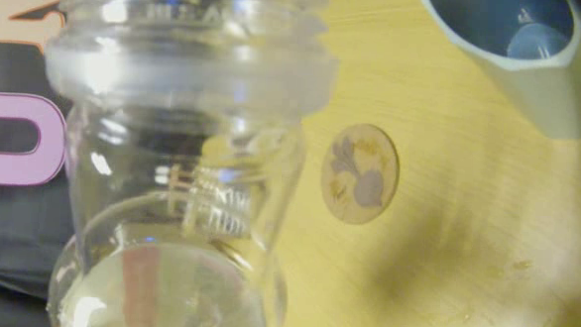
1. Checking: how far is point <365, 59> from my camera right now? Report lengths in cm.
Approximately 28.1 cm.
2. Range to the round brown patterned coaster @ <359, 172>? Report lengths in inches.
Its depth is about 10.5 in.
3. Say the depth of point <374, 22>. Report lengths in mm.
The camera is 269 mm from point <374, 22>.
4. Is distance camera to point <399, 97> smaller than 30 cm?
Yes
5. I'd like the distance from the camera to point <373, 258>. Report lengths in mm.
Around 229 mm.
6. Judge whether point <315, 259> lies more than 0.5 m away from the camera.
No
